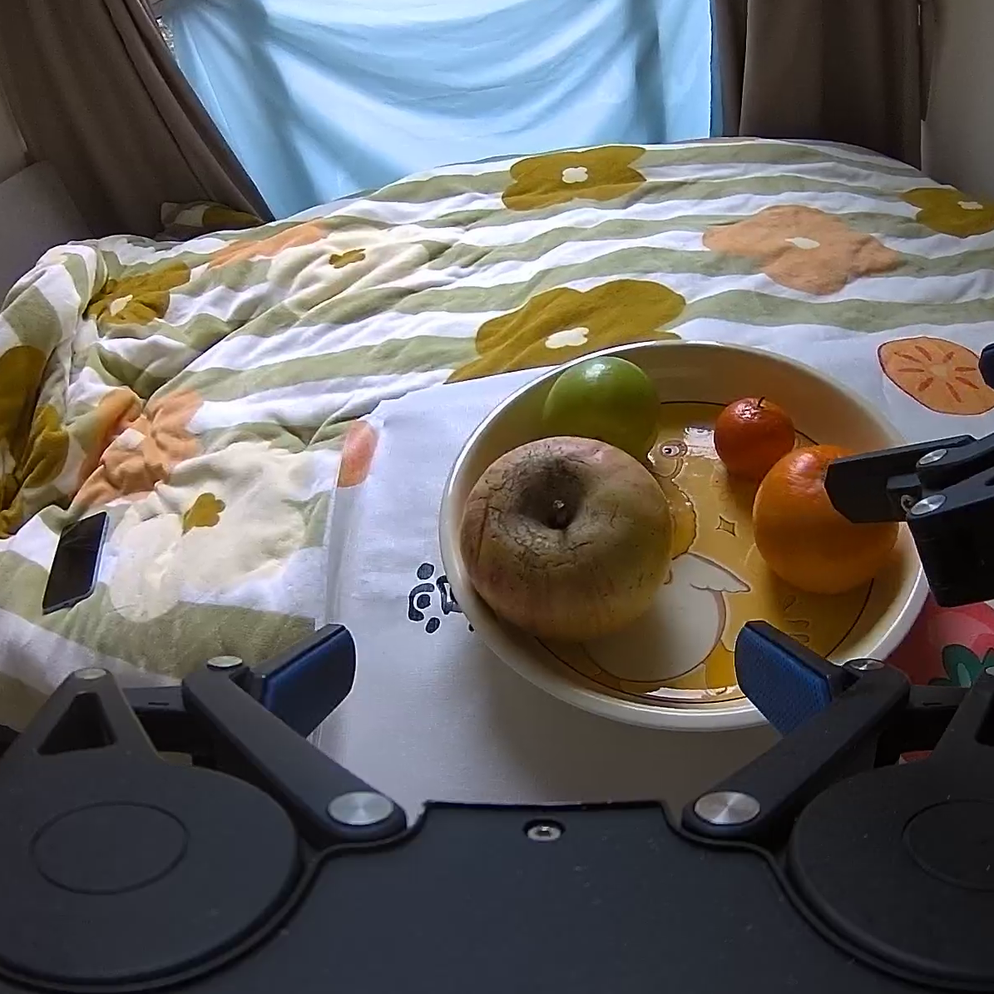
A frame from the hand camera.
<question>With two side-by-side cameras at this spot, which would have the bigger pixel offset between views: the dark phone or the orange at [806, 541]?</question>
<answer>The orange</answer>
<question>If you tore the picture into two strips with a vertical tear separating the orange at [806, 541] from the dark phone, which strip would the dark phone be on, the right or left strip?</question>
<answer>Left</answer>
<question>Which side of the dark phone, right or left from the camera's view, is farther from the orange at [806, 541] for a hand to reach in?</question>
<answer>Left</answer>
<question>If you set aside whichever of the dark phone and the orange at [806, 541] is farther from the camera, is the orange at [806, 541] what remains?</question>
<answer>Yes</answer>
